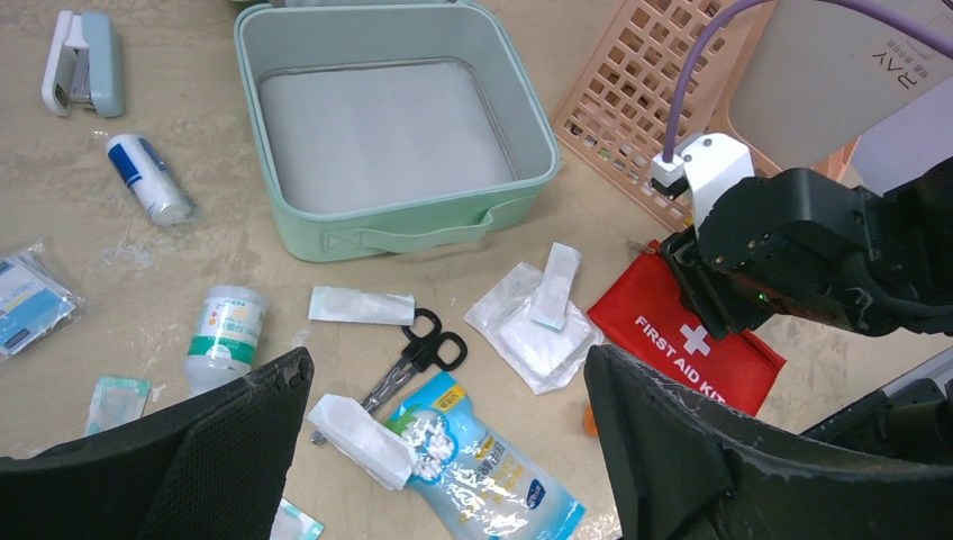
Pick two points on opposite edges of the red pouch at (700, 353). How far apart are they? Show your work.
Actual span ≈ 18.8 cm
Endpoints: (619, 278), (759, 407)
Span in the image = √((759 − 619)² + (407 − 278)²) = 190 px
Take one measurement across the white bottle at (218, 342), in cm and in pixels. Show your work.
Actual span ≈ 4.3 cm
Endpoints: (194, 335), (254, 353)
Span in the image = √((254 − 194)² + (353 − 335)²) = 63 px
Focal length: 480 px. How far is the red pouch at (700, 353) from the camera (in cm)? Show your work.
Distance = focal length × actual span ÷ span in the image = 480 × 18.8 ÷ 190 = 47.5 cm
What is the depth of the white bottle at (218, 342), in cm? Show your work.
Distance = focal length × actual span ÷ span in the image = 480 × 4.3 ÷ 63 = 32.8 cm
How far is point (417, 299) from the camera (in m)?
0.442
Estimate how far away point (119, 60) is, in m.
0.445
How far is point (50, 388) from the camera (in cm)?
34.2
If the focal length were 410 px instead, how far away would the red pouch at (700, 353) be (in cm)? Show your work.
Distance = focal length × actual span ÷ span in the image = 410 × 18.8 ÷ 190 = 40.6 cm
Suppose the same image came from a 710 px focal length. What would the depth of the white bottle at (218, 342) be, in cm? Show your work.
Distance = focal length × actual span ÷ span in the image = 710 × 4.3 ÷ 63 = 48.5 cm
